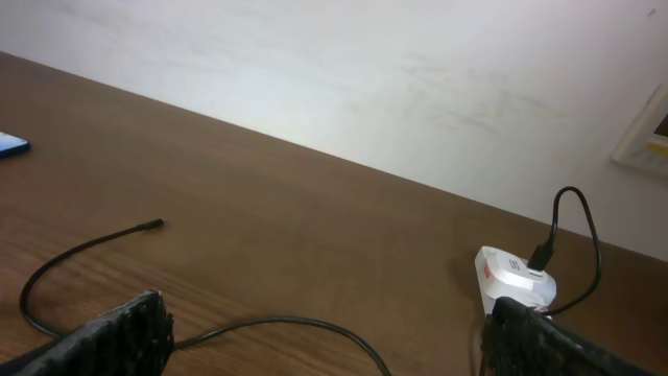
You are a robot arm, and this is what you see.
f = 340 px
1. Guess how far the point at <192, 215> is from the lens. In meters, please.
Close to 0.39 meters.
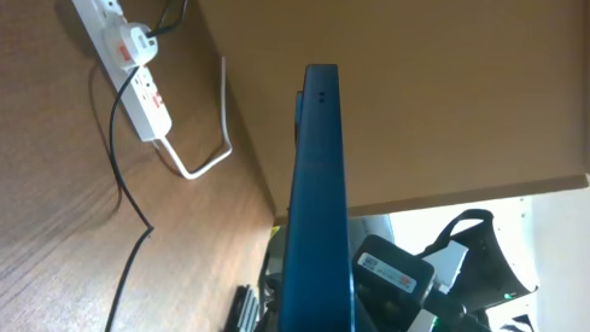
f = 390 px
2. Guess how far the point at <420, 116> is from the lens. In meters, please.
Close to 0.87 meters.
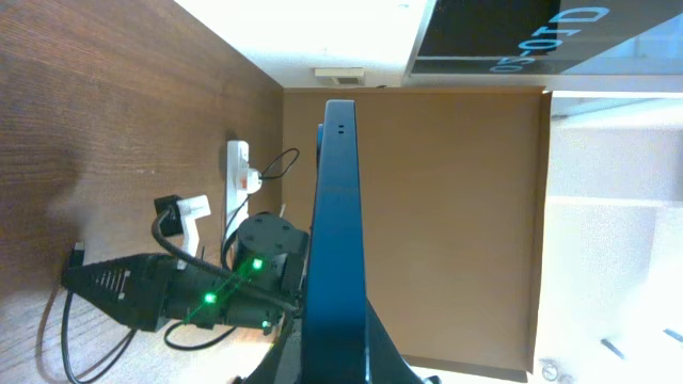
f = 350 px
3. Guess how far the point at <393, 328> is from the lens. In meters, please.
Close to 1.07 meters.
